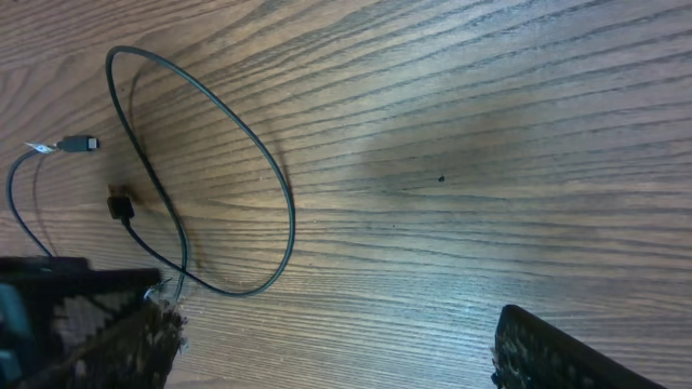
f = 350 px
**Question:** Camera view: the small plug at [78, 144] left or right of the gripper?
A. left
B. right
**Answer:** A

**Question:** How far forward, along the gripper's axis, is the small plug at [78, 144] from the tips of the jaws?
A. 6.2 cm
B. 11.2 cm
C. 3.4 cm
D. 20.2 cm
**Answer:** D

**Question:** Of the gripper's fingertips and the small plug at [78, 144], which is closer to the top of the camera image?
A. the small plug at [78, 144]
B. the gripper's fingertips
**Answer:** A

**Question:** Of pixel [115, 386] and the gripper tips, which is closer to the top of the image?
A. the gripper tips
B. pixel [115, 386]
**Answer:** A

